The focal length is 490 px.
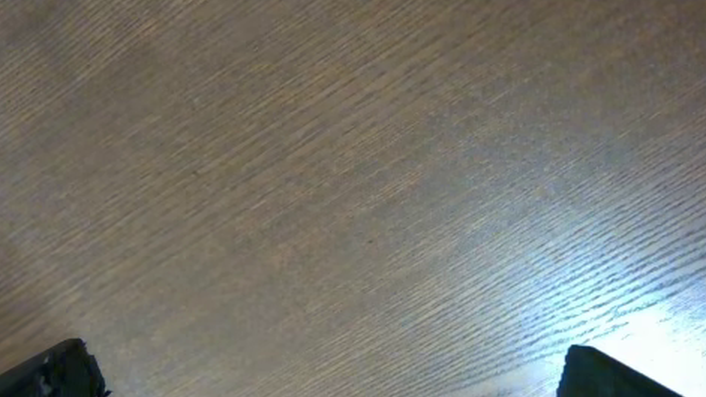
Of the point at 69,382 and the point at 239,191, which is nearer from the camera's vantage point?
the point at 69,382

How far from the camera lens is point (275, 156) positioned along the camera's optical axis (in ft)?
0.871

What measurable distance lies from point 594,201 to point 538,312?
68mm

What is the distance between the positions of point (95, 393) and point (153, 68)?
0.678 feet

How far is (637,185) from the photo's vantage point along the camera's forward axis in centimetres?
26.8

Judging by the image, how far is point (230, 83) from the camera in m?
0.260

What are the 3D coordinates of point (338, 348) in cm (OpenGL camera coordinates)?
(-0.9, -8.6, -28.1)

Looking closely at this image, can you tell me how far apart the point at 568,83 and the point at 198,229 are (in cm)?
21.6

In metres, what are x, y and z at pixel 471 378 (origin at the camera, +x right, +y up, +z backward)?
(0.067, -0.103, -0.284)

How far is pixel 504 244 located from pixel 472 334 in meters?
0.054

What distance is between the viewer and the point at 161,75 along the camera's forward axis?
0.850ft

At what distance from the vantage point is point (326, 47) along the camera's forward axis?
25.7 cm

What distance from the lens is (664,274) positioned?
0.274 meters

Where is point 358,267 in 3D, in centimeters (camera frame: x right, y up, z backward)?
(0.3, -3.8, -27.5)

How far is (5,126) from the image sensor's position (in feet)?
0.861

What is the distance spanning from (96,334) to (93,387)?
0.217 m

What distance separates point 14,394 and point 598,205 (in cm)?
27.2

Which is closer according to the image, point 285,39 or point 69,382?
point 69,382

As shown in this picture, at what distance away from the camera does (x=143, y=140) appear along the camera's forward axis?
0.866 ft

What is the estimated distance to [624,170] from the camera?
0.267 metres

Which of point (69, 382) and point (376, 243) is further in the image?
point (376, 243)
